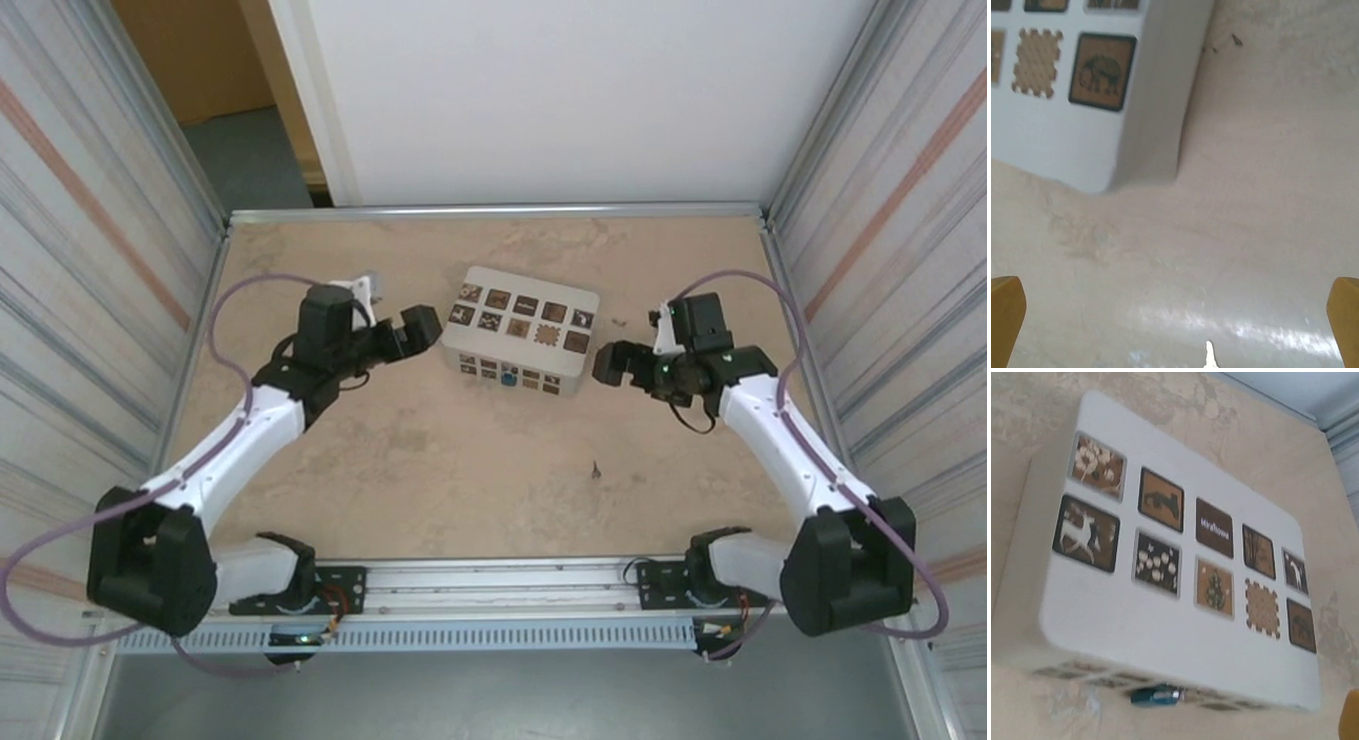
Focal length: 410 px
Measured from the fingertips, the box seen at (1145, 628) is 5.6 in away.
